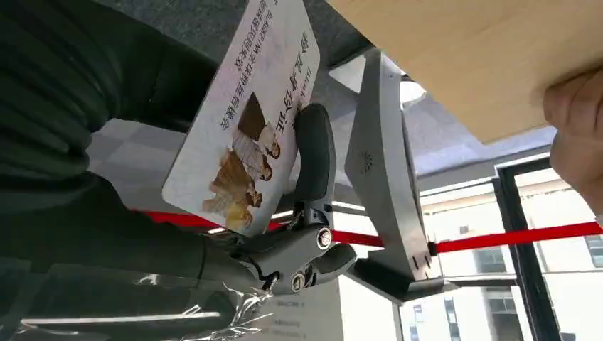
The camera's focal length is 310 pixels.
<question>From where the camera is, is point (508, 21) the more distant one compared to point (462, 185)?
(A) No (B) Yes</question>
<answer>A</answer>
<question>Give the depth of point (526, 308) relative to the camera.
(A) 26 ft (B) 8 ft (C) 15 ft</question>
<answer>B</answer>
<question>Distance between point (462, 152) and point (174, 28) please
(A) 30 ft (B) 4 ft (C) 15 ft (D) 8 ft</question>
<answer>D</answer>
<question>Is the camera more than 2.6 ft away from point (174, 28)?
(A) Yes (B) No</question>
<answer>A</answer>
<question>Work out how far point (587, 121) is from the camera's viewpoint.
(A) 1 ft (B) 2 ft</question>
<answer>A</answer>
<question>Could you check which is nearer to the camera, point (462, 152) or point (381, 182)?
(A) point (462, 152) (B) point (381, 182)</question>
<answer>B</answer>
